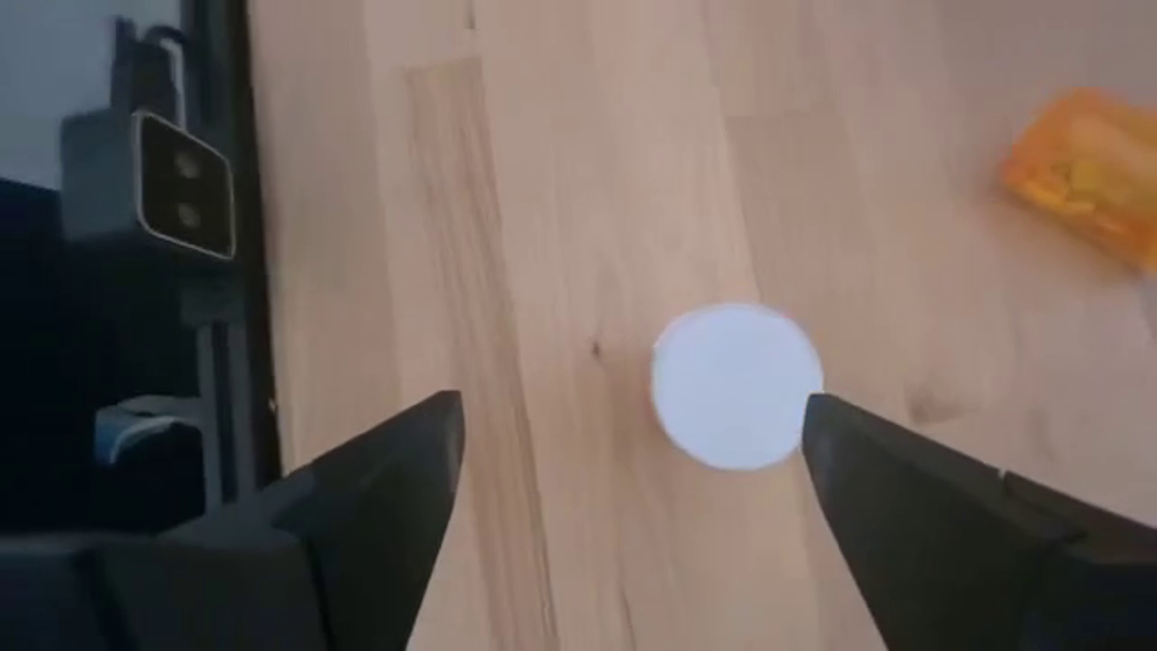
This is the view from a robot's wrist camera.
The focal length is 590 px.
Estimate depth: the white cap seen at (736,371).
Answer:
0.154 m.
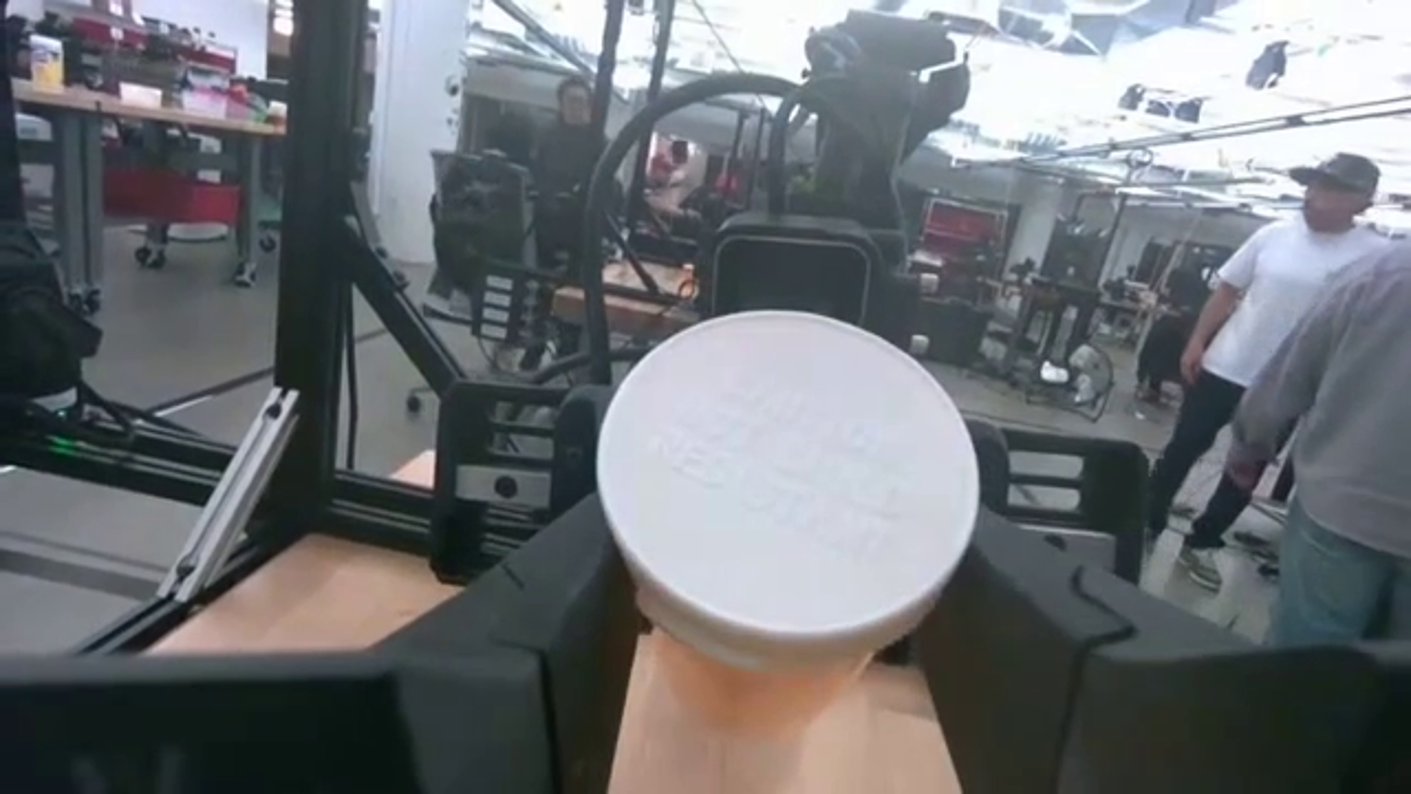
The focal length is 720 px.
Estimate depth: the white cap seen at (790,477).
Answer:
0.083 m.
